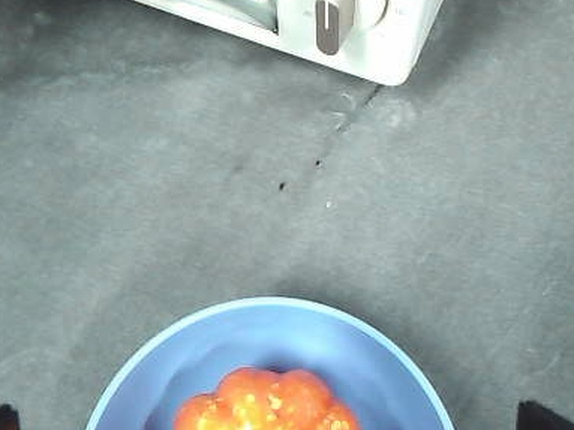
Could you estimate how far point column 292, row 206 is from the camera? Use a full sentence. Point column 292, row 206 appears at a camera distance of 13 in.
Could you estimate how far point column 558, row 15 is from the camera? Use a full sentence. Point column 558, row 15 appears at a camera distance of 15 in.
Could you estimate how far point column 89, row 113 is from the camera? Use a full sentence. Point column 89, row 113 appears at a camera distance of 14 in.
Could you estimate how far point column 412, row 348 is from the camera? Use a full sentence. Point column 412, row 348 appears at a camera distance of 12 in.
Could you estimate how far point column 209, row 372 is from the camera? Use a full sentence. Point column 209, row 372 appears at a camera distance of 11 in.
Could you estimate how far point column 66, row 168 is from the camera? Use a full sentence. Point column 66, row 168 appears at a camera distance of 13 in.
